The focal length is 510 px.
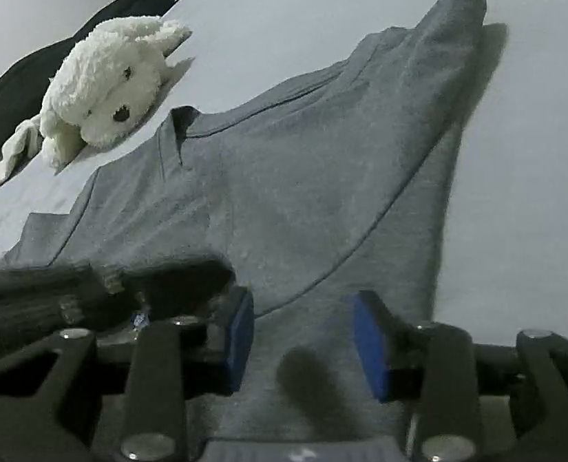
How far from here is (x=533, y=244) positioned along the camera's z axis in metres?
0.153

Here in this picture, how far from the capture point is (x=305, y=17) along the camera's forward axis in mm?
442

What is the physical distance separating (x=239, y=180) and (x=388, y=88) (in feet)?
0.331

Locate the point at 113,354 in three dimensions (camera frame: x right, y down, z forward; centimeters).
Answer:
(-3.1, 2.3, 8.9)

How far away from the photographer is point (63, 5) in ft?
6.125

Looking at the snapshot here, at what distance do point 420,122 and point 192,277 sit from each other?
11.6 centimetres

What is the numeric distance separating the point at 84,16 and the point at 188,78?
1.758m

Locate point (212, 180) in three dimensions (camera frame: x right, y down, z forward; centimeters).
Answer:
(-4.5, -3.1, 31.9)

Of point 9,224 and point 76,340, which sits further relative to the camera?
point 9,224

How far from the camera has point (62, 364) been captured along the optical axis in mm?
78

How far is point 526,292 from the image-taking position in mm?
144

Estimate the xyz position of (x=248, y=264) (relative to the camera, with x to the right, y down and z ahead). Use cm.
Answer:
(-1.6, 1.5, 23.2)

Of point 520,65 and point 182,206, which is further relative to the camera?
point 182,206

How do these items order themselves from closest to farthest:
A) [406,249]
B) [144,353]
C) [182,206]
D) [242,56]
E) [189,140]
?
1. [144,353]
2. [406,249]
3. [182,206]
4. [189,140]
5. [242,56]

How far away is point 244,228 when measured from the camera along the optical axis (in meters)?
0.255

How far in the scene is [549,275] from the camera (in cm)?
14.2

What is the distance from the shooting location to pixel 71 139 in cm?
60.9

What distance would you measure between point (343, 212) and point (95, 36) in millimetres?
436

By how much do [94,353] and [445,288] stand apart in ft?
0.389

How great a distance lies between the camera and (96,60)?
0.507 m

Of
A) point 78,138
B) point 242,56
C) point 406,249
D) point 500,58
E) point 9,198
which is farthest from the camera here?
point 9,198

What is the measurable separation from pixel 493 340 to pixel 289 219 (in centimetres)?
11.6
